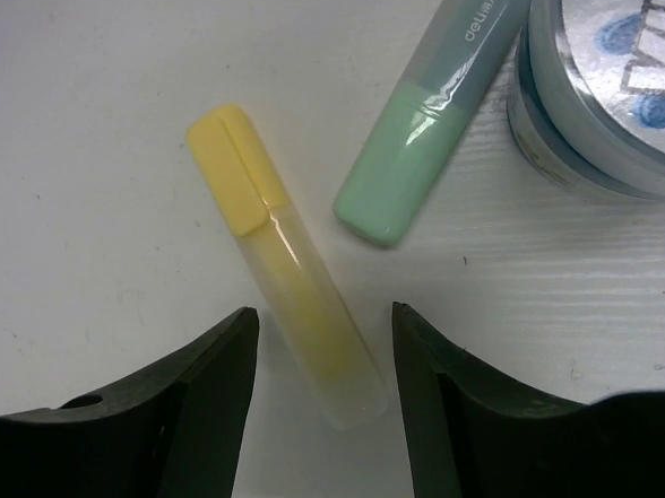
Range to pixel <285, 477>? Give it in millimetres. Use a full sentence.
The camera is separated from pixel <285, 477> by 168 mm.
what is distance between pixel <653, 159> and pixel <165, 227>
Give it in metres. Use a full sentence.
Pixel <165, 227> lies at a distance from pixel <653, 159> of about 0.157 m.
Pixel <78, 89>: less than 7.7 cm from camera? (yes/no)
No.
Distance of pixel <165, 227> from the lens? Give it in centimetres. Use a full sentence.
Pixel <165, 227> has a depth from the camera of 17.5 cm.
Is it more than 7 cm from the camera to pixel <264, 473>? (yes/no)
Yes.
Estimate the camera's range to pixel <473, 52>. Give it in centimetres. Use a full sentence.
In this image, the depth of pixel <473, 52> is roughly 12.1 cm.
